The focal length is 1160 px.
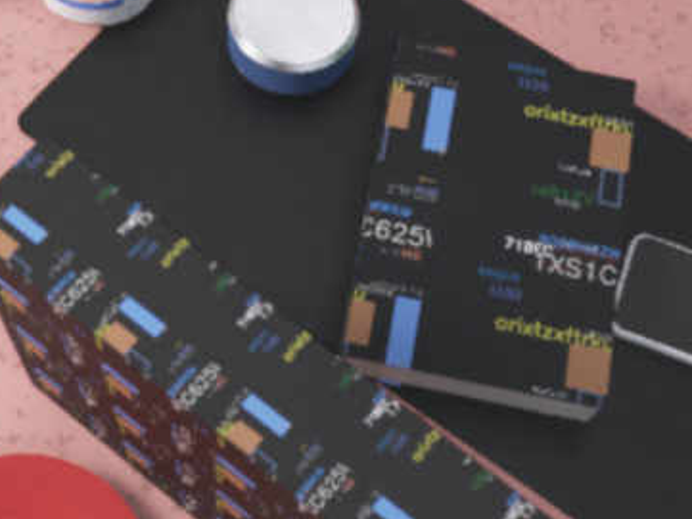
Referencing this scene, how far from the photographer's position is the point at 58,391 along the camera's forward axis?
0.622m

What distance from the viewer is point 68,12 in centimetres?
75.5

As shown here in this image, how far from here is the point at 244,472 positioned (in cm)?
46.5

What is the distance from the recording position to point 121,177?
72.5cm

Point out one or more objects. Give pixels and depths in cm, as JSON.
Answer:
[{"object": "can", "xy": [292, 27], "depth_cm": 74.2}, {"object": "box", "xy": [284, 447], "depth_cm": 44.4}]

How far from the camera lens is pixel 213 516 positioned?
0.595 m

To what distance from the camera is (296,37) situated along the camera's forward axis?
29.10 inches

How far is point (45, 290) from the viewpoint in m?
0.459

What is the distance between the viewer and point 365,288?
67.6cm
